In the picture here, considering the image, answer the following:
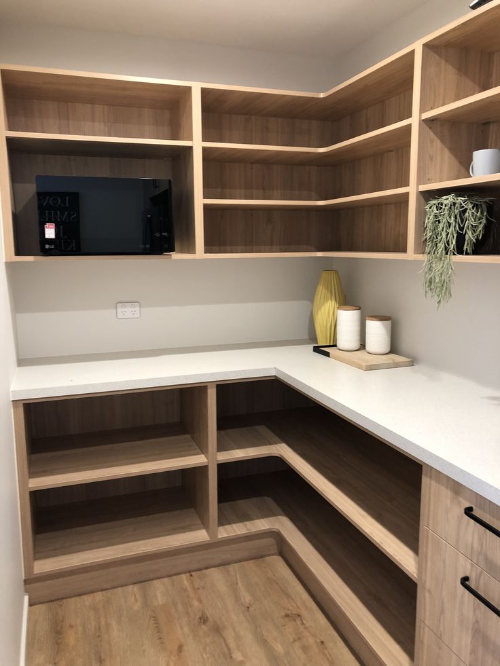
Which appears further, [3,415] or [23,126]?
[23,126]

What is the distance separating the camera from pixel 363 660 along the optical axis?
1867 mm

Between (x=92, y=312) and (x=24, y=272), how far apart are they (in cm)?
36

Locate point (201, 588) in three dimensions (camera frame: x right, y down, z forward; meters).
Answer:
(-0.21, 1.09, 2.30)

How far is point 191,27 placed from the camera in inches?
95.4

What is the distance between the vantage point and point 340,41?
8.61 feet

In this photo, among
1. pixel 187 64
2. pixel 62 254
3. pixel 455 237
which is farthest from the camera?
pixel 187 64

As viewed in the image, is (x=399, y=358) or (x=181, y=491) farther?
(x=181, y=491)

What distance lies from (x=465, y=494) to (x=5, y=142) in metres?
2.01

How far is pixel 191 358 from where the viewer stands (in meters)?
2.57

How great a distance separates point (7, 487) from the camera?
1.75 meters

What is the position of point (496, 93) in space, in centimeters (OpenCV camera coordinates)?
(70, -69, 154)

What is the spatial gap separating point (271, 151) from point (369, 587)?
1860 mm

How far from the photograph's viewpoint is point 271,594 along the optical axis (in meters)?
2.25

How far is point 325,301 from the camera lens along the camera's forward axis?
9.00 ft

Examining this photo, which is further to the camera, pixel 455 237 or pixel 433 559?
pixel 455 237

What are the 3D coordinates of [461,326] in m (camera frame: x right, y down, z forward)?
(0.84, -0.03, 2.13)

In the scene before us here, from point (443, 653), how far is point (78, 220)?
192cm

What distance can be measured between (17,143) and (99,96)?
420 mm

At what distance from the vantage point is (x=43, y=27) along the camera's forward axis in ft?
7.80

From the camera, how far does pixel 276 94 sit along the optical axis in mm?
2408

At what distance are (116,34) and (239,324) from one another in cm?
150

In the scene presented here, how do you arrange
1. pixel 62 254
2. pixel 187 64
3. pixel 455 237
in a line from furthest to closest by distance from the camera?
pixel 187 64
pixel 62 254
pixel 455 237
